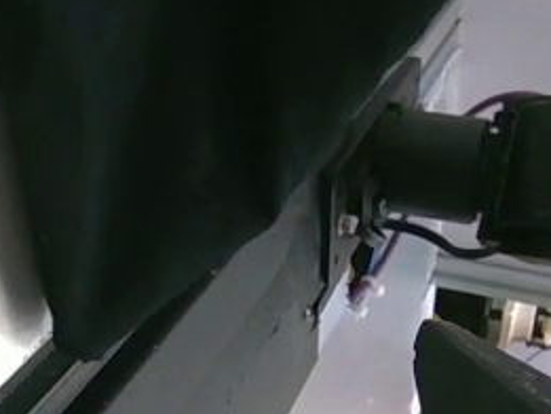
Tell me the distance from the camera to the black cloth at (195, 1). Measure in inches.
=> 8.8 inches
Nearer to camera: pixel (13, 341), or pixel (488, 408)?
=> pixel (488, 408)
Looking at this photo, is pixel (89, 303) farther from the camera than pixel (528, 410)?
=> yes
